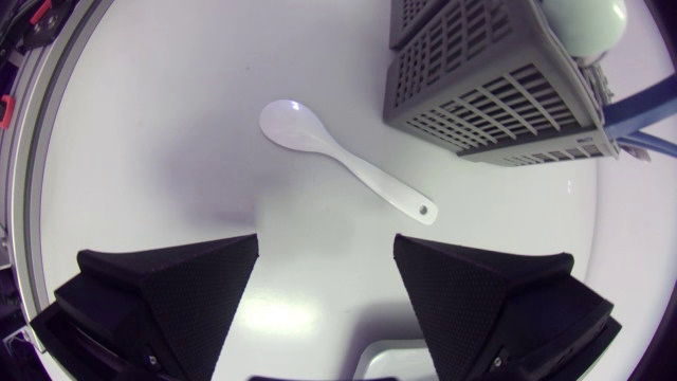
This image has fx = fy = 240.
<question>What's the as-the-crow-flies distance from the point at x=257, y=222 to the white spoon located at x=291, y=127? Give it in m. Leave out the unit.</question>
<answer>0.059</answer>
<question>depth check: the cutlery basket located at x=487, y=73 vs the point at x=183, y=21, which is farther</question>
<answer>point at x=183, y=21</answer>
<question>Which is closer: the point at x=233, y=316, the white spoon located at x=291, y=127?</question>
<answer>point at x=233, y=316</answer>
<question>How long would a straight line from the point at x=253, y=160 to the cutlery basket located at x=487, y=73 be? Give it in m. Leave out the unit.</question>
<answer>0.123</answer>
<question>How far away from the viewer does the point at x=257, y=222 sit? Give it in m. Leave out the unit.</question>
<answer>0.131</answer>
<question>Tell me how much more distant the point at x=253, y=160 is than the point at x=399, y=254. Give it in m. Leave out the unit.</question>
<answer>0.034</answer>
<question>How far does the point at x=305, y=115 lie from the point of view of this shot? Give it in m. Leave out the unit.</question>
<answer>0.141</answer>
